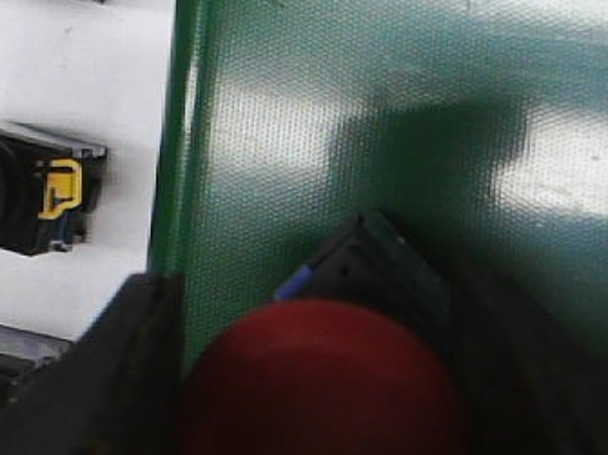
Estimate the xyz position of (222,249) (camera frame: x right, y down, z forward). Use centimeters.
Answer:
(-1.7, 0.5, 19.0)

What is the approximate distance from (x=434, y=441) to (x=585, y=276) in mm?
78

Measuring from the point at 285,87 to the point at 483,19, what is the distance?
0.043 metres

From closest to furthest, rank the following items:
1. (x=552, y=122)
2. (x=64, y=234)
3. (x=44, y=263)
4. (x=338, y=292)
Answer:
1. (x=338, y=292)
2. (x=552, y=122)
3. (x=64, y=234)
4. (x=44, y=263)

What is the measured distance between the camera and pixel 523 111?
17.7cm

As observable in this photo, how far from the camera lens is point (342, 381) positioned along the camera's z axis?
11.2 centimetres

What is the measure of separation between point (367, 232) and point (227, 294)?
0.152 ft

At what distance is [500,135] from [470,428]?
0.076m

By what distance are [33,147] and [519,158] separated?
124mm

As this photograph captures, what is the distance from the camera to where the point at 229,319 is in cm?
19.1

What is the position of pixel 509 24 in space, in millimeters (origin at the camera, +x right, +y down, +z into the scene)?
(41, -41, 175)

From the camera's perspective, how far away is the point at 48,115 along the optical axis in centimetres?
26.6

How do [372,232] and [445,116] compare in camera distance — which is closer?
[372,232]

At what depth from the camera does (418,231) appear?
183 millimetres

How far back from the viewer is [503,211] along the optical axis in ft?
0.589

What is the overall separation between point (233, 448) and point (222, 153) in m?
0.086

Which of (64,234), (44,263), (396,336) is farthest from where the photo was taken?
(44,263)

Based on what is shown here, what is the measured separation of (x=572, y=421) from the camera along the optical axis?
0.085 metres

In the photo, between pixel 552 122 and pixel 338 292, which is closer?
pixel 338 292

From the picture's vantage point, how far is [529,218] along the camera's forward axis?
179mm

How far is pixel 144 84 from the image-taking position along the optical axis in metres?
0.261

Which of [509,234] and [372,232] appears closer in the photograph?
[372,232]

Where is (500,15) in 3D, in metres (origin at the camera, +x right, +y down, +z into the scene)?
(0.039, -0.043, 0.175)
